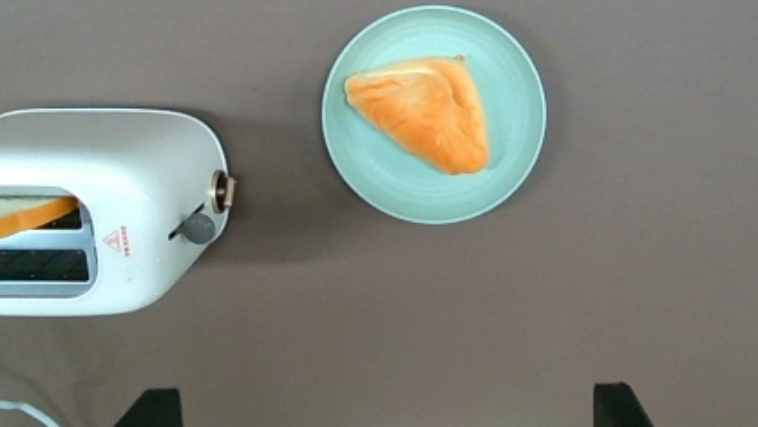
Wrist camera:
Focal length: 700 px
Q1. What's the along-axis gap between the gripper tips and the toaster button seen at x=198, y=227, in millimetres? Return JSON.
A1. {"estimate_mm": 372}

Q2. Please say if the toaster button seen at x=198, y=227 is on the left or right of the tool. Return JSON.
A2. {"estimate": "left"}

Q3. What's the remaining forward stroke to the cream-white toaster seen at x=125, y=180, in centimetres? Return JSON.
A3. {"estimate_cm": 34.4}

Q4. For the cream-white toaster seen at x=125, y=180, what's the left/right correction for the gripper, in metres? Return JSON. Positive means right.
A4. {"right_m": -0.217}

